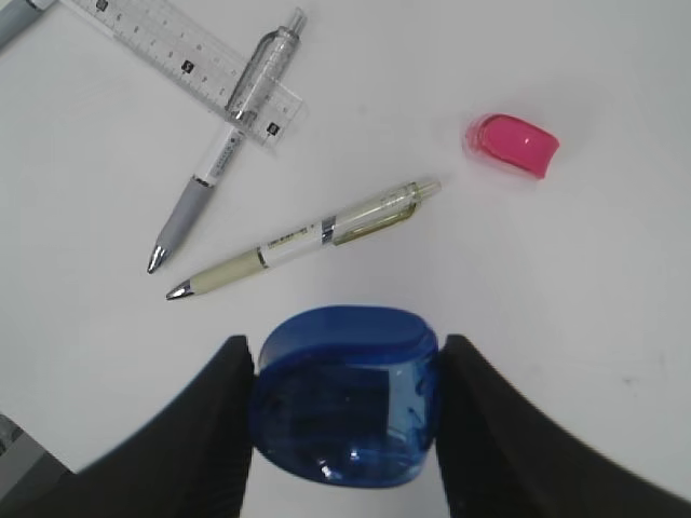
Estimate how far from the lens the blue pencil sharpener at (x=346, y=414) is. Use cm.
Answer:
10.9 cm
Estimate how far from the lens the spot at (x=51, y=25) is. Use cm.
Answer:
27.2 cm
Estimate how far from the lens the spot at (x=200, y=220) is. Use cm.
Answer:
27.7 cm
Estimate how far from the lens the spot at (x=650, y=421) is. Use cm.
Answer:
26.7 cm
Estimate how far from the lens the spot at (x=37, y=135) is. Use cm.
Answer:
27.9 cm
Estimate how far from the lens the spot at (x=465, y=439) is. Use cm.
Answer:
9.1 cm
